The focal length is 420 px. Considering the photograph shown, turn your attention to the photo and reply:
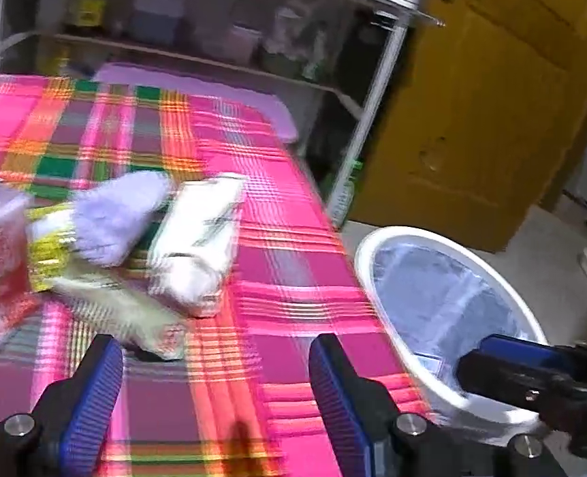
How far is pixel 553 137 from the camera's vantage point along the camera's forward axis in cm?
139.1

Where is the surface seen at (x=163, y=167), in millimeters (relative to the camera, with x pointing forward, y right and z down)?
(342, -110, -61)

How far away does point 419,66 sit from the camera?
114.2 centimetres

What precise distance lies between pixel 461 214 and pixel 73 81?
1.417m

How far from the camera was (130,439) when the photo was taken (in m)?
0.155

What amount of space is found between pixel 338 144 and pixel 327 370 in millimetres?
1289

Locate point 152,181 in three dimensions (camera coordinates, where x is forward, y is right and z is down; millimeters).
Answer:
(253, -89, -36)

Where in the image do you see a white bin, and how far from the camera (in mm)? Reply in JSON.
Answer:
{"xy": [442, 302], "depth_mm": 484}

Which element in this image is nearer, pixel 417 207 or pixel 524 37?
pixel 524 37

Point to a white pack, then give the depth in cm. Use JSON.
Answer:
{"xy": [200, 240], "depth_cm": 23.7}

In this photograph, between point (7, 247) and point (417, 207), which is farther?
point (417, 207)

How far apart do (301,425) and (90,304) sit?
0.121m

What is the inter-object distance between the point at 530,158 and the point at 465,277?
124.9 centimetres

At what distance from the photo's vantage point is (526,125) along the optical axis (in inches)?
52.51

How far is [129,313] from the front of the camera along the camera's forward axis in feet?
0.613

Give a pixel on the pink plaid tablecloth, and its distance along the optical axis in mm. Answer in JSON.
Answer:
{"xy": [258, 179], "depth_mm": 378}

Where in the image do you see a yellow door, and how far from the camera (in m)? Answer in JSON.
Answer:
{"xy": [517, 29], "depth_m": 1.104}

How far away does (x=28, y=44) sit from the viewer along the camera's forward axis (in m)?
1.004

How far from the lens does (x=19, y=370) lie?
156 millimetres

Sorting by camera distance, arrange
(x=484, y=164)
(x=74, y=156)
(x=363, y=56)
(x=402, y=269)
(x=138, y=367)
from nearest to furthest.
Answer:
(x=138, y=367) < (x=74, y=156) < (x=402, y=269) < (x=363, y=56) < (x=484, y=164)

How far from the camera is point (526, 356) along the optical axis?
0.186 metres
